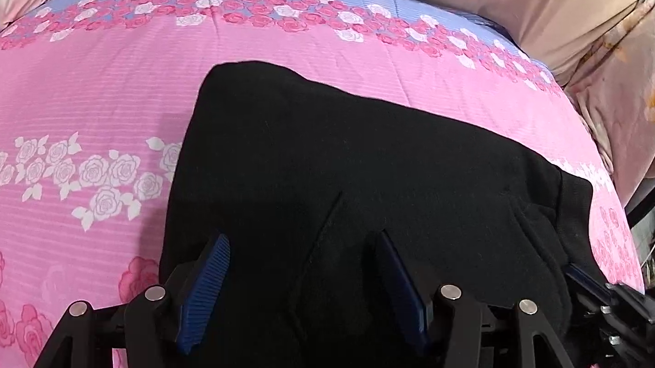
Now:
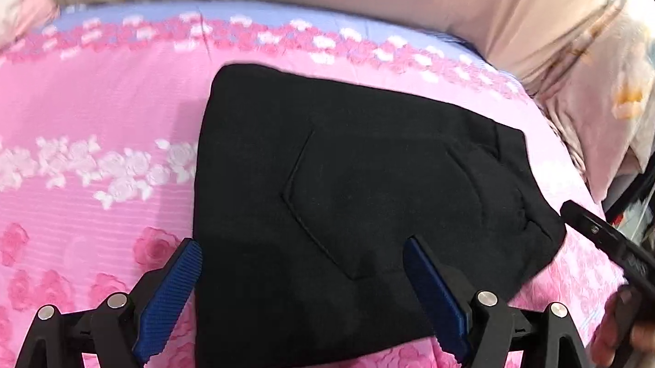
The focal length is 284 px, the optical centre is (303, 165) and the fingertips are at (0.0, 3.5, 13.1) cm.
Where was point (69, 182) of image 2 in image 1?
[45, 193]
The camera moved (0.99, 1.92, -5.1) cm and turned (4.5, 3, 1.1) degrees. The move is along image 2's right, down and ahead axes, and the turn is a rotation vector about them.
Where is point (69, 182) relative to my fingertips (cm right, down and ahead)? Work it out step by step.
Same point in image 1: (45, 193)
Lens distortion: too large to triangulate
Depth ≈ 17.1 cm
Right of the camera ≈ -19.0 cm
Down from the camera ≈ 1.4 cm
From the fingertips = (right, down, depth) - fingertips = (-19.0, 1.4, 17.1) - (0.0, 3.5, 13.1) = (-19.0, -2.1, 4.0) cm
If I closed now, would that point be between the fingertips? no
